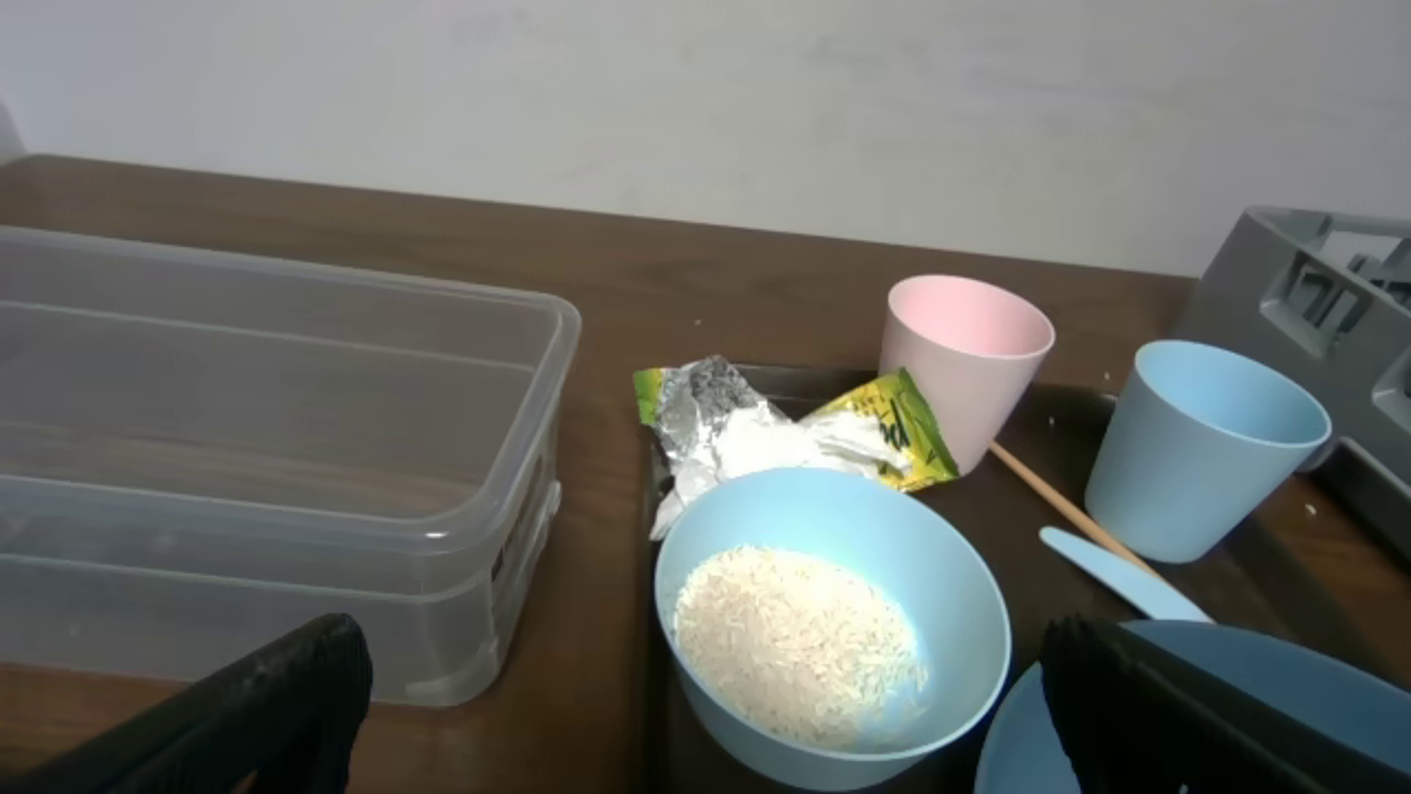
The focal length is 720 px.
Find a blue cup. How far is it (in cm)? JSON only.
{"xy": [1202, 444], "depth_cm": 28.5}
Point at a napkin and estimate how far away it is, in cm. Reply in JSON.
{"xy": [750, 444], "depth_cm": 32.3}
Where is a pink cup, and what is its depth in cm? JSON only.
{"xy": [964, 365], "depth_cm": 31.1}
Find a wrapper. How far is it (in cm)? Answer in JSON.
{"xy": [882, 426], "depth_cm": 33.6}
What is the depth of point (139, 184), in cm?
56.4
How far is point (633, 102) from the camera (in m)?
0.559
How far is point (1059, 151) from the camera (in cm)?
57.1
